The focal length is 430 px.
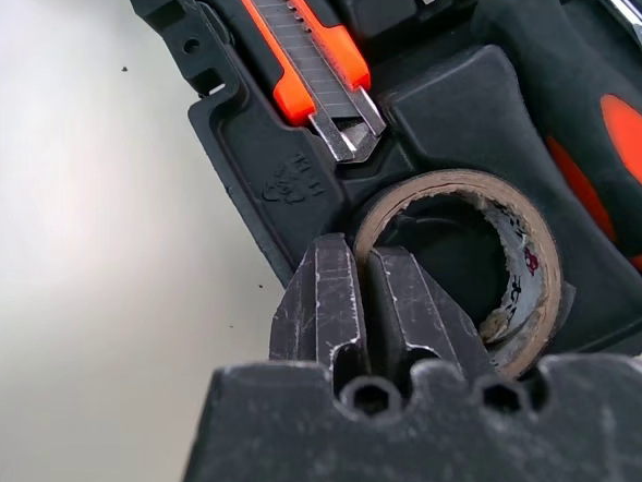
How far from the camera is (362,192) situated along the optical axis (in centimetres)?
11.3

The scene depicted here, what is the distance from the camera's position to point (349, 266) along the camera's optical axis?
0.08m

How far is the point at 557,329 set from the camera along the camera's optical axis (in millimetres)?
93

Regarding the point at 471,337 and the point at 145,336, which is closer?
the point at 471,337

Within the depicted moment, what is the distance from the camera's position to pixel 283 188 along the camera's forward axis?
11.3 centimetres

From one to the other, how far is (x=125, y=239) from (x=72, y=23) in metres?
0.09

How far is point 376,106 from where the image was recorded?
0.396 ft

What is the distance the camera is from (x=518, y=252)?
0.10 metres

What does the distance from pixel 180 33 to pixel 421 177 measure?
8.1cm

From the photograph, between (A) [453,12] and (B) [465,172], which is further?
(A) [453,12]

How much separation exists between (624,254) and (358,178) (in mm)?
68

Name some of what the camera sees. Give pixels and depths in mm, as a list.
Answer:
- small grey tape roll [524, 252]: 98 mm

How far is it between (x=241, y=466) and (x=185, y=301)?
9.9cm

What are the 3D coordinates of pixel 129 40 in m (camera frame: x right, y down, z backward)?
(-0.071, -0.074, -0.158)

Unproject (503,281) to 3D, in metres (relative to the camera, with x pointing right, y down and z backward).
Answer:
(0.047, 0.010, -0.110)

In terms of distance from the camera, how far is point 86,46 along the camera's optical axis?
16.0cm

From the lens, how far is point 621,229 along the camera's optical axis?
0.339ft

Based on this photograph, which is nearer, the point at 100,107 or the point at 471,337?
the point at 471,337
